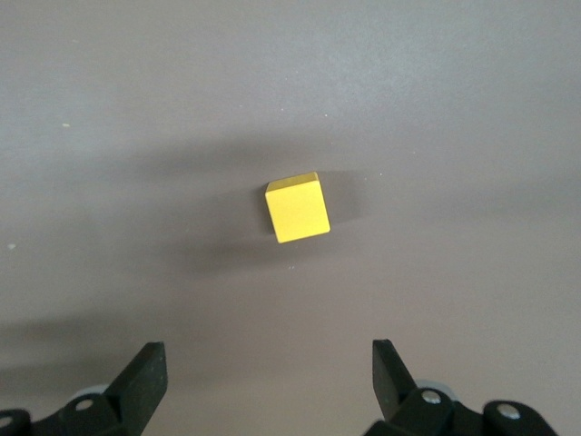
<question>Please identify which of the block @ (296, 207) and the spot at (117, 417) is nearest the camera.</question>
<answer>The spot at (117, 417).</answer>
<question>Please identify which of the spot at (162, 394) and the spot at (534, 222) is nearest the camera.</question>
<answer>The spot at (162, 394).</answer>
<question>Please identify which of the spot at (470, 322) and the spot at (142, 399) is nearest the camera.</question>
<answer>The spot at (142, 399).</answer>
<question>Tell me how far into the scene the spot at (37, 153) sits, measured from the camera. Use centimetres.</question>
<answer>35.0 centimetres.</answer>
